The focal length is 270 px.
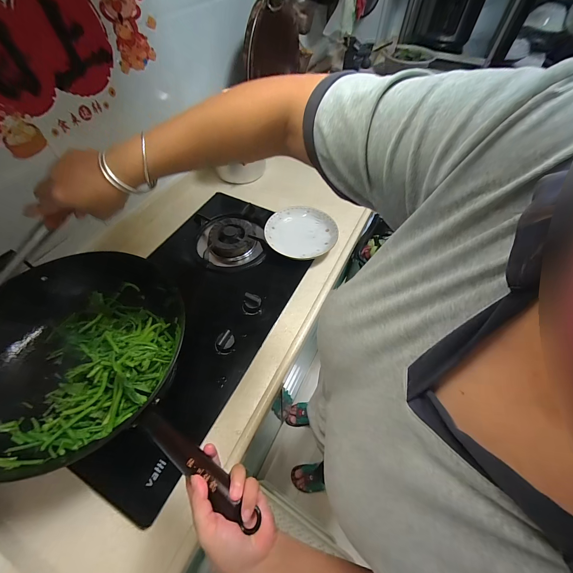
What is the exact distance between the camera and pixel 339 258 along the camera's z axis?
756 millimetres

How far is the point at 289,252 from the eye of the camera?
72.7 cm

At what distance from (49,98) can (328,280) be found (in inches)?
28.00

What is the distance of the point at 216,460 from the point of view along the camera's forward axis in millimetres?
346

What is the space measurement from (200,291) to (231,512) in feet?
1.464

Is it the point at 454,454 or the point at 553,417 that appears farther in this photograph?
the point at 454,454

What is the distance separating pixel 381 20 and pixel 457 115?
2163 mm

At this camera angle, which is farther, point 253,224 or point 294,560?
point 253,224

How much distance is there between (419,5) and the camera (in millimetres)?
1614

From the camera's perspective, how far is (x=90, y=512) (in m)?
0.446

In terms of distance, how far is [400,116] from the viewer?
211 mm

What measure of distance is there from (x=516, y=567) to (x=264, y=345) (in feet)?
1.644

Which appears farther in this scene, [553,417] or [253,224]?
[253,224]

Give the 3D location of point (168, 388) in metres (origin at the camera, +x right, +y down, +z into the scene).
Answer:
(-0.233, 0.202, 0.532)

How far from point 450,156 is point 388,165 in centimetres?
5.3

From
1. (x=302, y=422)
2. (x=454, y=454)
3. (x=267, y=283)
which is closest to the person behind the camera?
(x=454, y=454)

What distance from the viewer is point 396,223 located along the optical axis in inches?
11.26

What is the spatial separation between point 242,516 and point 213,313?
40.2 cm

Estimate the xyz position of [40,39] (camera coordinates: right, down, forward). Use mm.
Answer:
(-458, -459, 503)

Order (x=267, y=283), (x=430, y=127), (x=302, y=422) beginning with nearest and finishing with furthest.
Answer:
(x=430, y=127) < (x=267, y=283) < (x=302, y=422)

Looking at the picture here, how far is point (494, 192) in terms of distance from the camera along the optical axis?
17.3 centimetres

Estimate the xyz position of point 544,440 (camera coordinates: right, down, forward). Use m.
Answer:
(0.131, 0.078, 0.137)

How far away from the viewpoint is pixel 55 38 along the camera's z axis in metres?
0.519
